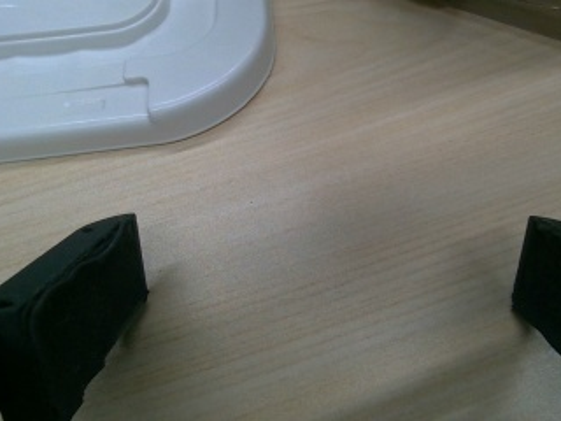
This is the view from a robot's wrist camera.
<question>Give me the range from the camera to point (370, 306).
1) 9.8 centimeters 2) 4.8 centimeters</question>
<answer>1</answer>
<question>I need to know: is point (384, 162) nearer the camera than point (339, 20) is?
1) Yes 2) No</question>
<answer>1</answer>
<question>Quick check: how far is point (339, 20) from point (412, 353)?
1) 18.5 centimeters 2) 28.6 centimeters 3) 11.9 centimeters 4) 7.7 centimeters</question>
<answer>3</answer>
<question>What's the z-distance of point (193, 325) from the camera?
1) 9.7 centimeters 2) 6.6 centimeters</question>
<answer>1</answer>
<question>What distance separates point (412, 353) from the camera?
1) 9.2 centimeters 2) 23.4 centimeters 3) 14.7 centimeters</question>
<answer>1</answer>
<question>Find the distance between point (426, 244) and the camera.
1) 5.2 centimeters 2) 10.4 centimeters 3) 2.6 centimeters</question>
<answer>2</answer>
